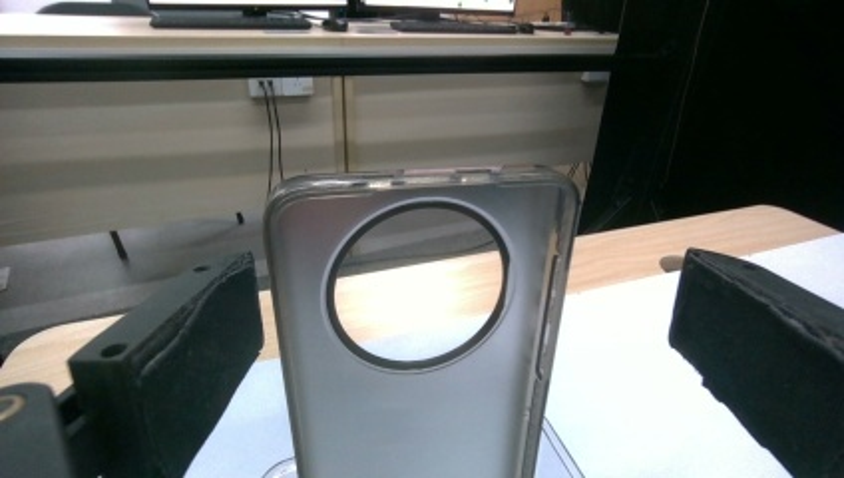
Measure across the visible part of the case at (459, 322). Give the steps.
Actual size ≈ 8.0 cm
Endpoints: (277, 322), (558, 322)
Apparent size = 558 − 277 = 281 px
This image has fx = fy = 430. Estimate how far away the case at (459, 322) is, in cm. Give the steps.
Distance from the camera = focal length × actual size / apparent size = 430 × 8.0 / 281 = 12.2 cm
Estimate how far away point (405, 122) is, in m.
1.42
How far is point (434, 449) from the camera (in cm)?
14.2
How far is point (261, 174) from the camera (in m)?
1.28
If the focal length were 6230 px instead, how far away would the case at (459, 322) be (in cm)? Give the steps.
Distance from the camera = focal length × actual size / apparent size = 6230 × 8.0 / 281 = 177.4 cm
